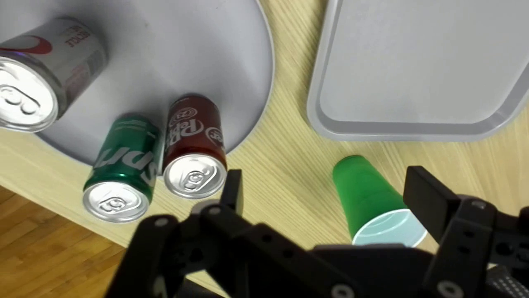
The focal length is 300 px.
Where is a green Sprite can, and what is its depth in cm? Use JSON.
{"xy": [118, 188], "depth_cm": 25.3}
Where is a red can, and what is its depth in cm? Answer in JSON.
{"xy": [195, 168], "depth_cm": 25.2}
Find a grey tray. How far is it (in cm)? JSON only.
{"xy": [421, 73], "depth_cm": 35.8}
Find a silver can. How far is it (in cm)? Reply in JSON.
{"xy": [54, 57], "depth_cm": 20.8}
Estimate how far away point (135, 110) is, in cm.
32.8
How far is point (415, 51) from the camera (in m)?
0.340
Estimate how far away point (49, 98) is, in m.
0.205
